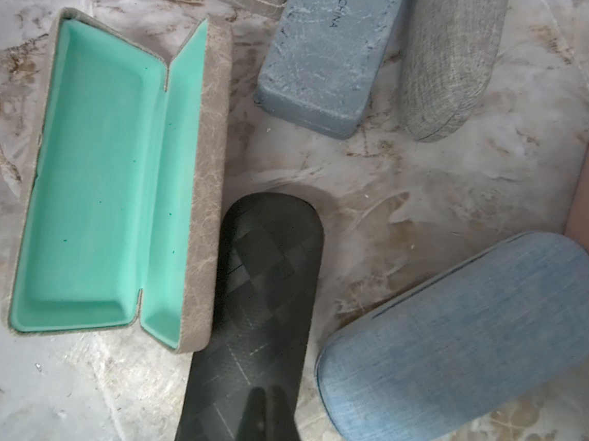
1. What's the depth to the black case near (261, 277)?
Around 7.2 in.
2. how far away is the point at (478, 272) from the camera in this shot
7.6 in.
3. What's the camera's distance to the light blue case near (466, 346)?
The depth is 7.1 in.
